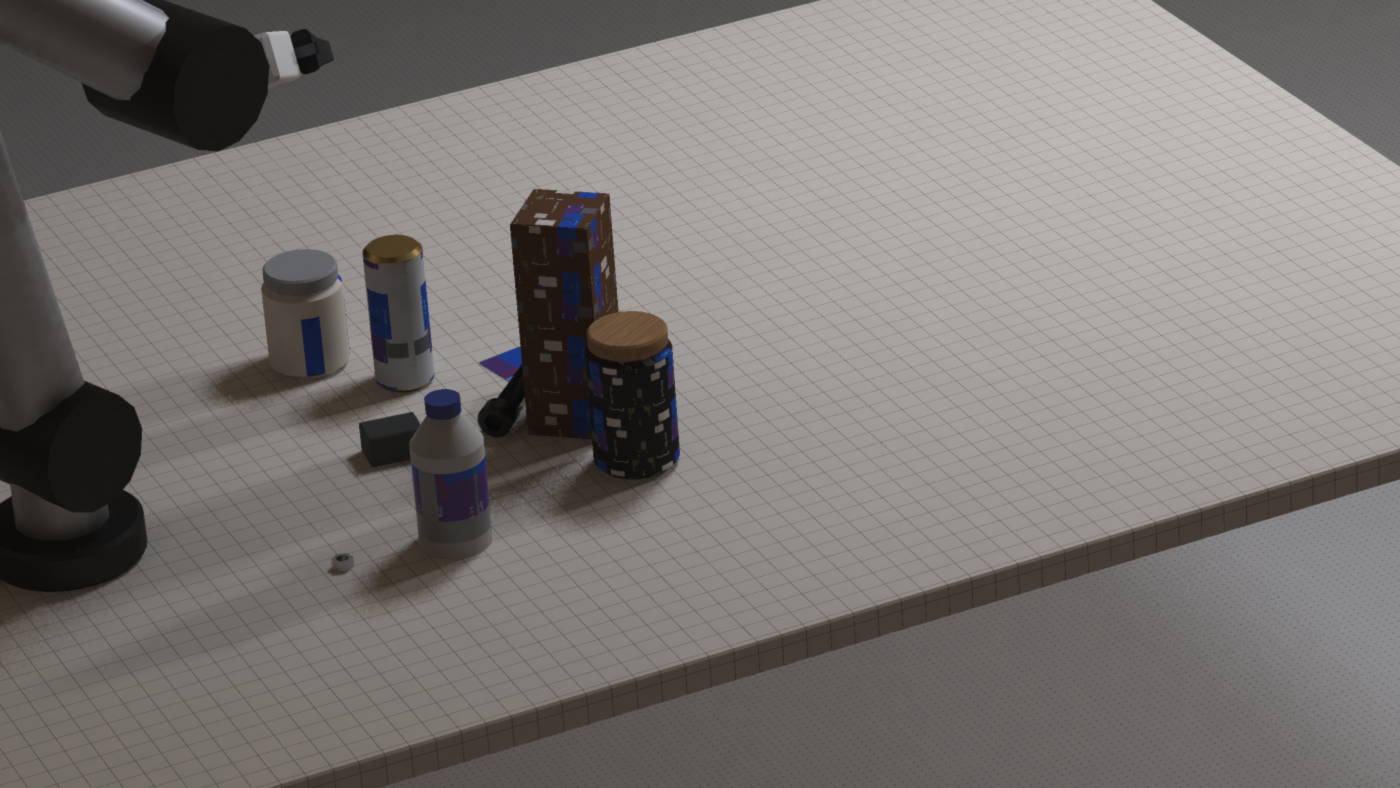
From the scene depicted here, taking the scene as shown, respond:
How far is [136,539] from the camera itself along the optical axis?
4.289 meters

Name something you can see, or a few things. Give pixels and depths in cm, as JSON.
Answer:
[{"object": "block", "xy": [388, 438], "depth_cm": 441.5}, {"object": "can", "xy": [398, 313], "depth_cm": 450.2}]

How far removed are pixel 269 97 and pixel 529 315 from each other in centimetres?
282.9

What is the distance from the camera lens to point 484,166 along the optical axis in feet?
16.236

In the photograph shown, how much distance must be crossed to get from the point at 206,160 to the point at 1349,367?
1.192 m

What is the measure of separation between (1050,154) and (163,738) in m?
1.243

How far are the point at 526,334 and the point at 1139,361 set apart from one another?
54.6cm

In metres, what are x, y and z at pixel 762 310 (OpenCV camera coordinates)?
(0.057, -0.076, 4.642)

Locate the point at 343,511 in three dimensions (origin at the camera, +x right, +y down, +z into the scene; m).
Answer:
(-0.304, 0.100, 4.357)

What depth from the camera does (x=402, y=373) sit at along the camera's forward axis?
453.0 centimetres

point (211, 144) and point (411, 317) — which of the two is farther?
point (411, 317)

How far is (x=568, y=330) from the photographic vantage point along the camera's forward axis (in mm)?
4397

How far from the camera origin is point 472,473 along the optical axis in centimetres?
424.4

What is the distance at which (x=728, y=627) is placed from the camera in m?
4.146

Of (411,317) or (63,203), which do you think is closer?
(411,317)

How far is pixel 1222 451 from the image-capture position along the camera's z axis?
171.47 inches

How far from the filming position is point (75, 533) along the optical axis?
427.2cm

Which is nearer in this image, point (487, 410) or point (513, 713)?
point (513, 713)
